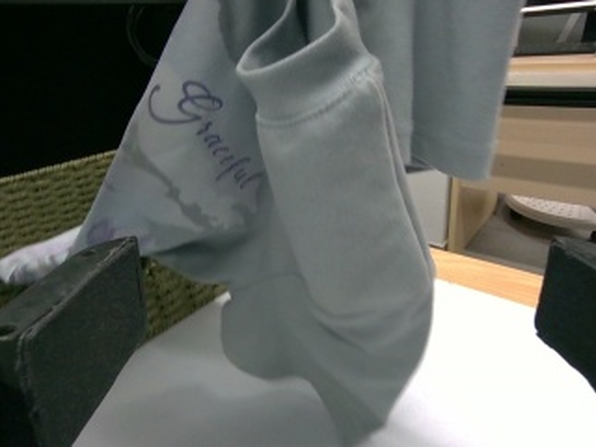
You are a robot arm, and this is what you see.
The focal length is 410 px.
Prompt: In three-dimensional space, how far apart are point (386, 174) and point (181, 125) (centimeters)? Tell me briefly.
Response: Around 9.7 cm, point to point.

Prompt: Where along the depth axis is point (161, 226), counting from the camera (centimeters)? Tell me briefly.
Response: Somewhere near 21.7 cm.

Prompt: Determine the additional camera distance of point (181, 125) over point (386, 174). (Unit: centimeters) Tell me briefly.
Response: by 4.1 cm

